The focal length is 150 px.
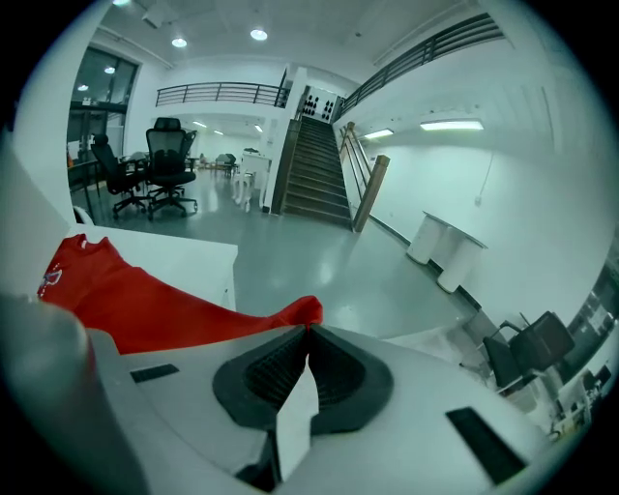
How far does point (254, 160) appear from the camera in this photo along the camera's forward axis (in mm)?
1803

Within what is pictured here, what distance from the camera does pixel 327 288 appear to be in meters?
1.07

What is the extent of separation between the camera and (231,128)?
4169 mm

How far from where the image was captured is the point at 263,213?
2.02 m

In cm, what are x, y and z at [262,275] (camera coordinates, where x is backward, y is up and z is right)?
(-101.7, -16.5, -33.6)

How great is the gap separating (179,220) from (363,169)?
9.915 feet

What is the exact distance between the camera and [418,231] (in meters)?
2.03

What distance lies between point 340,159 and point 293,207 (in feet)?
7.83

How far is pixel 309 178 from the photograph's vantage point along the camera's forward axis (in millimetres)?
2615

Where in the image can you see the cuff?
[300, 312]

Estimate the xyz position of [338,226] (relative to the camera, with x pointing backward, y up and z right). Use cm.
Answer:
(-238.4, 42.7, 49.8)

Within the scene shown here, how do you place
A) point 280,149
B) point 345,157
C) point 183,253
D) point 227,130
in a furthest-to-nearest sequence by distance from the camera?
point 227,130, point 345,157, point 280,149, point 183,253

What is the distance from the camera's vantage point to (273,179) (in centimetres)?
182.7

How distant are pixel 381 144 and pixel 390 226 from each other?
270.9 centimetres

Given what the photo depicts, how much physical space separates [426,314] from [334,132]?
5.55 m

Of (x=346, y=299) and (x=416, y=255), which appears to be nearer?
(x=346, y=299)

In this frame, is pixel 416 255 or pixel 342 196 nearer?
pixel 416 255

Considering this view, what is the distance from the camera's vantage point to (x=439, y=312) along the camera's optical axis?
1.10m
